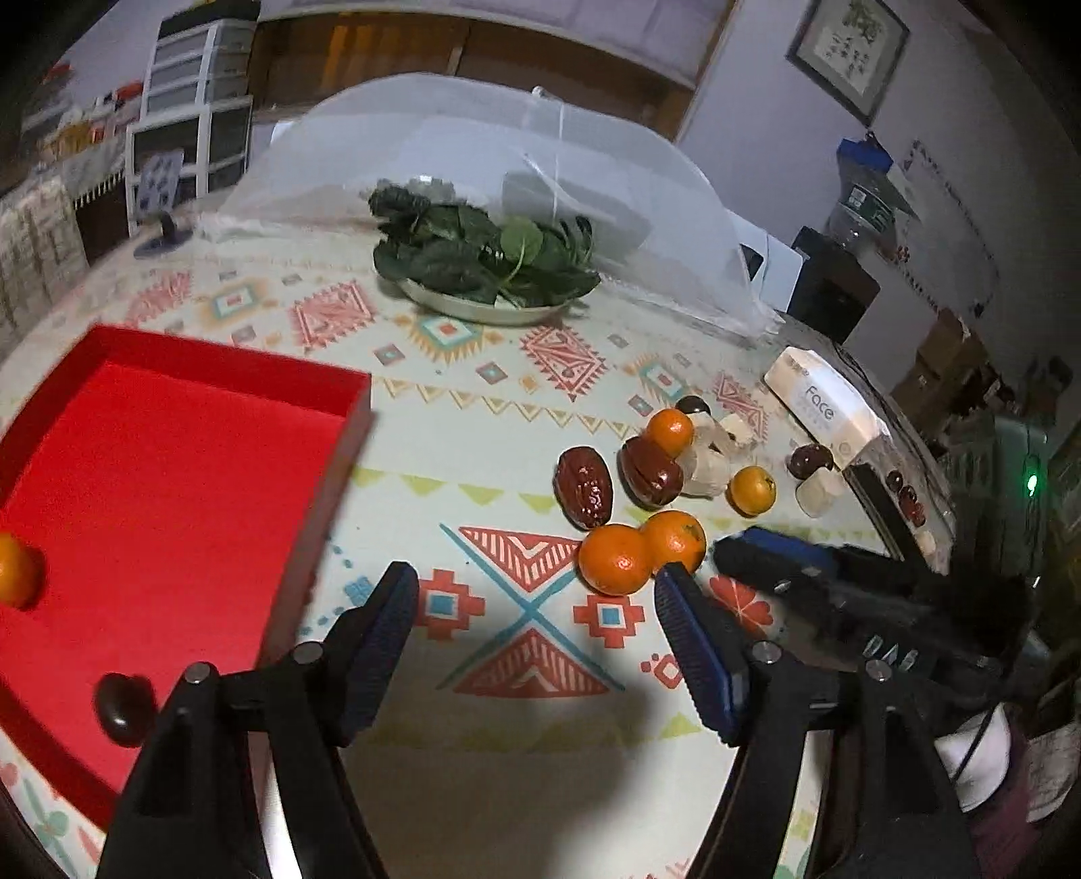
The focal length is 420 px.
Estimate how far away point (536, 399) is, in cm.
27.1
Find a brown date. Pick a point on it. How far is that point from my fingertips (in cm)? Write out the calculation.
Where the fingertips would meet: at (536, 566), depth ≈ 13.1 cm
Brown date: at (583, 480), depth ≈ 20.6 cm
Ahead = object depth - fingertip depth = 20.6 - 13.1 = 7.5 cm
Right of the fingertips ≈ 2.3 cm
Down from the fingertips ≈ -2.4 cm
Total distance = sqrt(ahead^2 + right^2 + down^2) = sqrt(7.5^2 + 2.3^2 + (-2.4)^2) = 8.2 cm
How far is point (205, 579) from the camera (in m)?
0.13
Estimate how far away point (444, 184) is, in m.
0.44
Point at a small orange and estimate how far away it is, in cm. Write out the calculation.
Position in the image: (613, 554)
Opposite edges: (577, 562), (649, 557)
Apparent size = sqrt((649 - 577)^2 + (562 - 557)^2) = 72 px
Physical size ≈ 3.3 cm
Depth = focal length * physical size / apparent size = 420 * 3.3 / 72 = 19.2 cm
